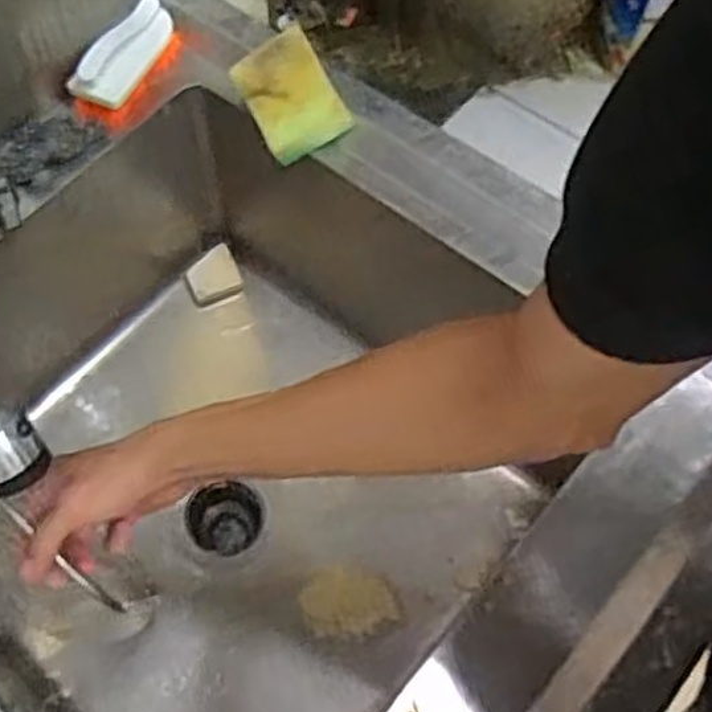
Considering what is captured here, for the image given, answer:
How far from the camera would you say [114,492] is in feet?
1.960

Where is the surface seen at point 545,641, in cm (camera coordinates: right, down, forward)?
(12.3, 18.9, 66.7)

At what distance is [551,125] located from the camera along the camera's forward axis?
2.043 m

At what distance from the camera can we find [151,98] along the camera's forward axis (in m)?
0.859

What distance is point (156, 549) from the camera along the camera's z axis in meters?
0.957

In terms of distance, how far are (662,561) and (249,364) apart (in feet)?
1.845

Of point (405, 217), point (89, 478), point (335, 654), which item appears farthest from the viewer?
point (335, 654)

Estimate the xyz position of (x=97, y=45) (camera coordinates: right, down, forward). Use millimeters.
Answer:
(-247, -298, 817)

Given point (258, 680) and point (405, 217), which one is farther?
point (258, 680)

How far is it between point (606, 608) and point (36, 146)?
0.618 meters

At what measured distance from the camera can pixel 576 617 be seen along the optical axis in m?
0.671

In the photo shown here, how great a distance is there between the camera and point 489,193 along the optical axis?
2.601 ft

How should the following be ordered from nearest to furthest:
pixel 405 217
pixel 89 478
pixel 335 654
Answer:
pixel 89 478 → pixel 405 217 → pixel 335 654

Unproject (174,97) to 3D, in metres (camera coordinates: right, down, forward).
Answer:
(-0.182, -0.260, 0.872)

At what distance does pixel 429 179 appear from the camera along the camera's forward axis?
805 mm

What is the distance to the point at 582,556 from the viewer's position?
2.258 ft

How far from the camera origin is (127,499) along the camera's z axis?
60.4 centimetres

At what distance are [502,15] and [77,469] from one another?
1574 mm

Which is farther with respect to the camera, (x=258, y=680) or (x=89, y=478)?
(x=258, y=680)

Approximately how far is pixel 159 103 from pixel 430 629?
0.581 meters

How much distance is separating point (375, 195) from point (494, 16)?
1.248 m

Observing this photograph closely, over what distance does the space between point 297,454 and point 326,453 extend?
1.8cm

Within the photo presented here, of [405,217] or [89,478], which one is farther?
[405,217]
